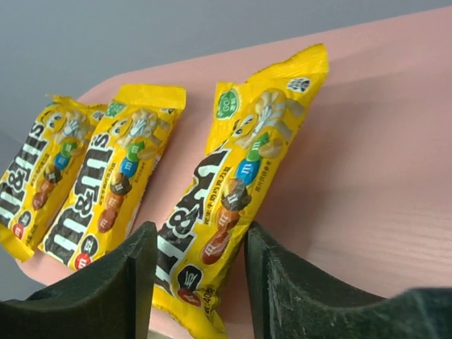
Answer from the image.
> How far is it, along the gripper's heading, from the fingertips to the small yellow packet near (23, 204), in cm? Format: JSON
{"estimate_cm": 6.8}
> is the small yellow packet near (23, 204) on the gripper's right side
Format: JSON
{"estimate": false}
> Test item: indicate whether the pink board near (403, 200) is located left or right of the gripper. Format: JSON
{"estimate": "right"}
